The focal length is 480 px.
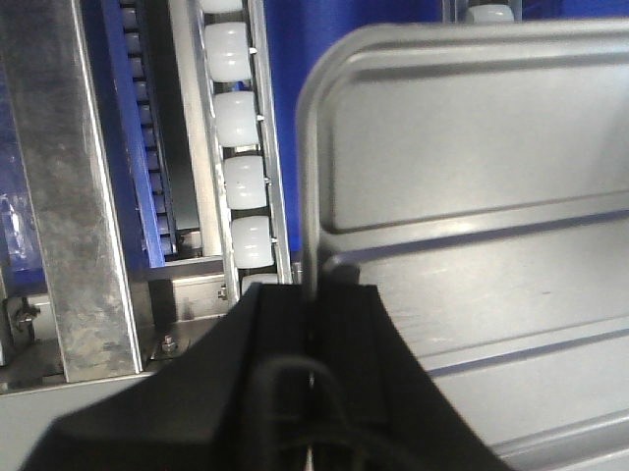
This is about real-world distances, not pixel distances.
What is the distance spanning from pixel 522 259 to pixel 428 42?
74 millimetres

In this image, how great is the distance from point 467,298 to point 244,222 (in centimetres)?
15.2

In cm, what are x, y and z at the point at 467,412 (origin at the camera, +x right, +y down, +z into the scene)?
(5.2, 6.4, 15.4)

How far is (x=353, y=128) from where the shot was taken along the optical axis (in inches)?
4.43

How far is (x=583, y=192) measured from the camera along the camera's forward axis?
140mm

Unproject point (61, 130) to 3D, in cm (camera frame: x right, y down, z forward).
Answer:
(-11.5, -3.9, 23.8)

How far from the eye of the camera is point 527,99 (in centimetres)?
12.2

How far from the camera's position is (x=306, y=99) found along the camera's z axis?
10.6cm

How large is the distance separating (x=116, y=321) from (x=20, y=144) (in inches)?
3.92

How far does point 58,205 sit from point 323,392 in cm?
20.9

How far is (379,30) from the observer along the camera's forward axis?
0.101 meters

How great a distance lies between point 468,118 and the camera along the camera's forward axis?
12.0cm

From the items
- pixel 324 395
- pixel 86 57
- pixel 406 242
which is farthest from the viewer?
pixel 86 57

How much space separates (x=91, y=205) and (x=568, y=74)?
8.36 inches

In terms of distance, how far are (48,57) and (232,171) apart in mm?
101

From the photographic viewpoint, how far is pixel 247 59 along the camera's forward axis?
26.3cm

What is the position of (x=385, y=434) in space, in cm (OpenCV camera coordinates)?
(1.1, 3.0, 6.6)

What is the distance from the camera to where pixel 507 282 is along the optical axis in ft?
0.474

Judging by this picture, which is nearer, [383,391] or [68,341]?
[383,391]

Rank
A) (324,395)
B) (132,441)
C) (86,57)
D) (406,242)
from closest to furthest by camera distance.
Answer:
(132,441) < (324,395) < (406,242) < (86,57)

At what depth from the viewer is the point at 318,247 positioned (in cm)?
11.6

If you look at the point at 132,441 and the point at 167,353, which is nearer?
the point at 132,441

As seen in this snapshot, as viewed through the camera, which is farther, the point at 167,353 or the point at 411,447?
the point at 167,353
